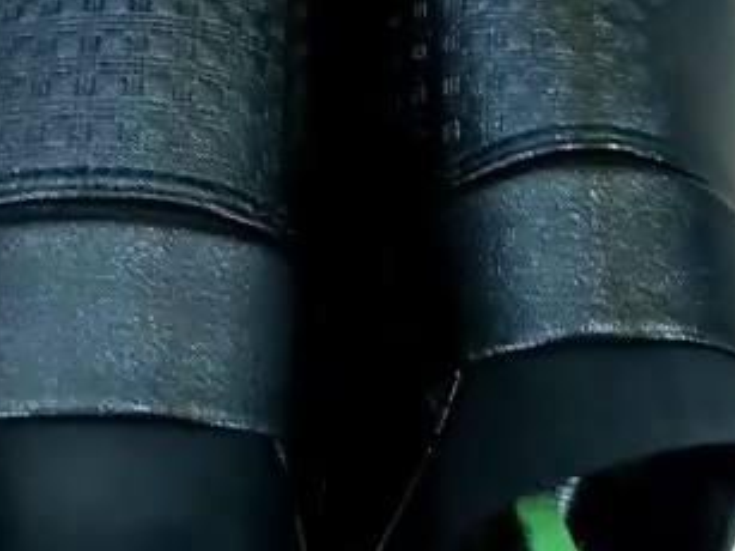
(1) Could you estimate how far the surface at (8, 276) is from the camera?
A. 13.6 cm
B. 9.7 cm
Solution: B.
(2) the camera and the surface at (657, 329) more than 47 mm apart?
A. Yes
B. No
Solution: A.
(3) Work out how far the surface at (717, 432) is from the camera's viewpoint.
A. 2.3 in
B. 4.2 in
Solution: B.
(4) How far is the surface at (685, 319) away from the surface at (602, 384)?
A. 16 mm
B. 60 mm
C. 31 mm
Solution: A.
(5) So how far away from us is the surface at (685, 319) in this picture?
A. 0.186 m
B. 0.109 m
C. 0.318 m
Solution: B.
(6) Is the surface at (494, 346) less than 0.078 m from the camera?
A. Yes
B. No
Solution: B.
